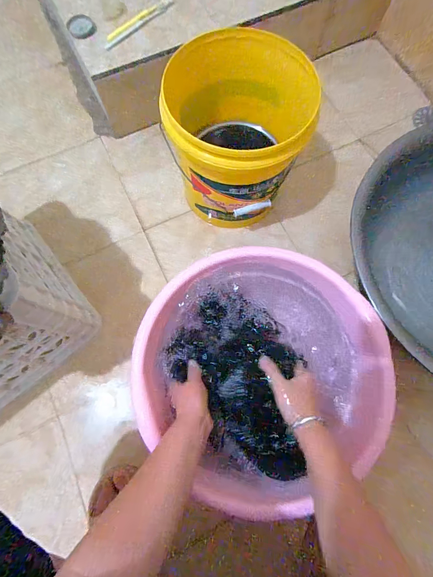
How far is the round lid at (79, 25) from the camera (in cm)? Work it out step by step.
Endpoints: (66, 27), (96, 27)
Real size ≈ 6.4 cm
Size in pixels = 96 - 66 = 30 px
Focal length ≈ 290 px
Distance = focal length · real size / size in pixels = 290 · 6.4 / 30 = 61.9 cm
